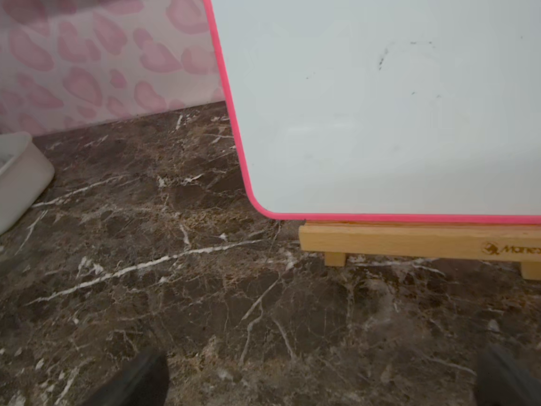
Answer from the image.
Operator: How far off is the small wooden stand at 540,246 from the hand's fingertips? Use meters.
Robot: roughly 0.178 meters
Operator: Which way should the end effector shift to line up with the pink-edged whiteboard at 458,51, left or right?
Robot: right
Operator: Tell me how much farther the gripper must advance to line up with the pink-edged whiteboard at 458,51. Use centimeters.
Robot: roughly 14.4 centimeters
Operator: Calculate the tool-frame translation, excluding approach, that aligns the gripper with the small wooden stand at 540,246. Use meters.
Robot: right 0.142 meters; down 0.034 meters
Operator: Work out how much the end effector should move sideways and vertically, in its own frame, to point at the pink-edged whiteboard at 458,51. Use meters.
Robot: right 0.085 meters; up 0.070 meters
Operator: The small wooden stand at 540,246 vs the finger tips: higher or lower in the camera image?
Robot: higher
